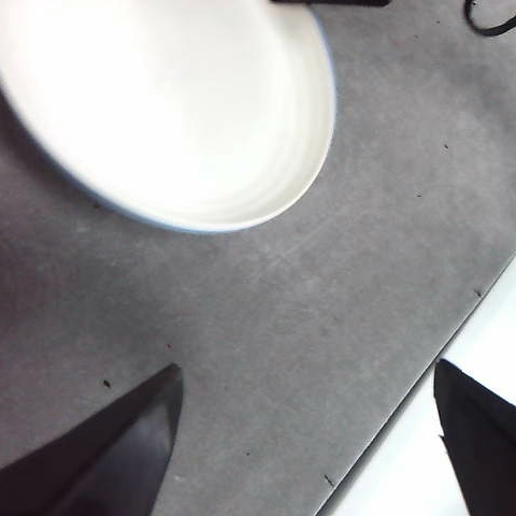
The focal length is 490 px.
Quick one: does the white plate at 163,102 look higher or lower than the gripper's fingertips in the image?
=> higher
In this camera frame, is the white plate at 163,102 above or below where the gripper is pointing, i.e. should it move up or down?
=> up
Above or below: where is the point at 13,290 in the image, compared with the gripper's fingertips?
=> above
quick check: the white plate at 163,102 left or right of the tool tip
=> left
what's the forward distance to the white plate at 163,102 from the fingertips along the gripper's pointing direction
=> roughly 24 centimeters
